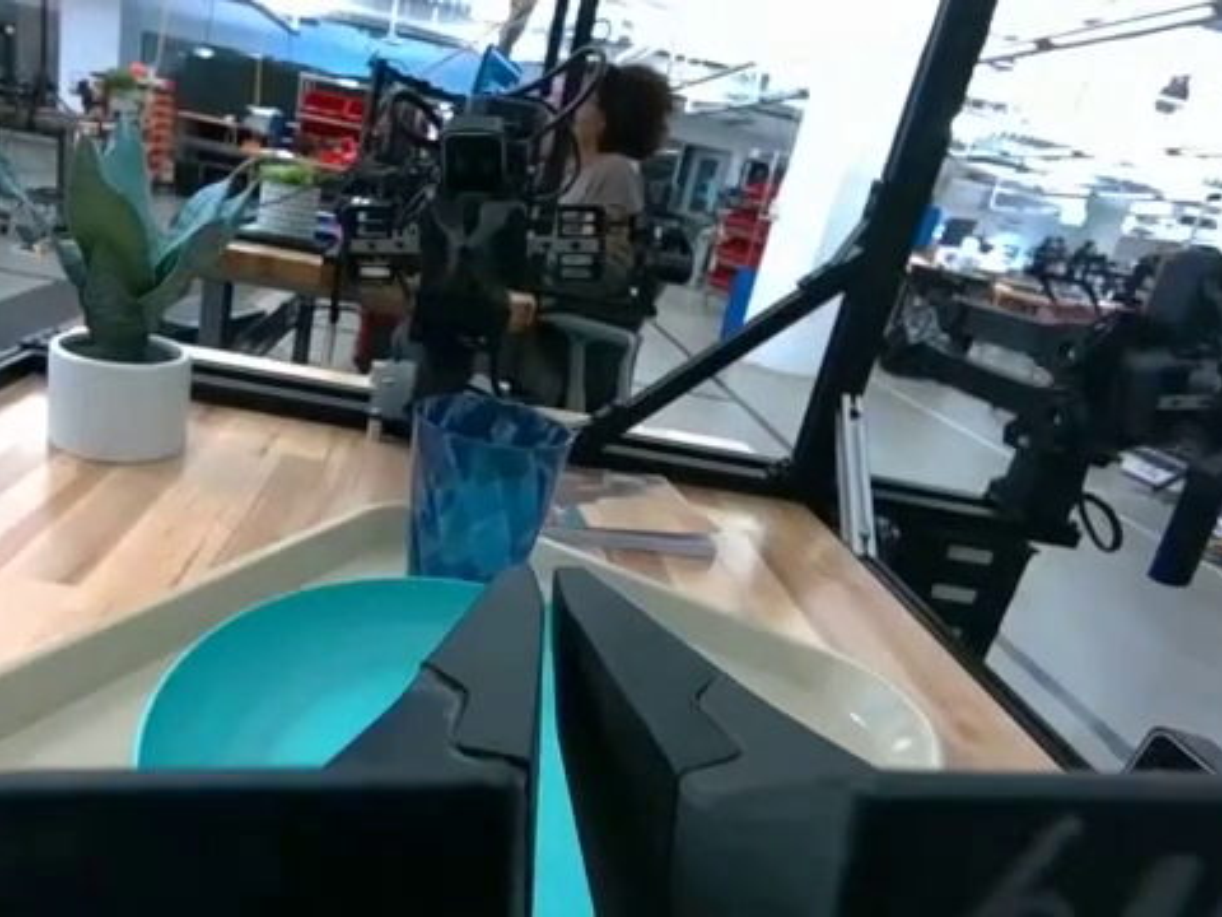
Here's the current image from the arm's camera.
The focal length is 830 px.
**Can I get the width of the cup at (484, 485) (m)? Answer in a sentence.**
The true width of the cup at (484, 485) is 0.078 meters.

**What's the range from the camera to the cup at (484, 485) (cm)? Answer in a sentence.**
In camera coordinates, the cup at (484, 485) has a depth of 44.2 centimeters.

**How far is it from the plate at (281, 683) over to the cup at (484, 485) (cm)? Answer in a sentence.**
The estimated distance from the cup at (484, 485) to the plate at (281, 683) is 14.9 centimeters.

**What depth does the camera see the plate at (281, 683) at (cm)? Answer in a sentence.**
The plate at (281, 683) is at a depth of 35.6 centimeters.

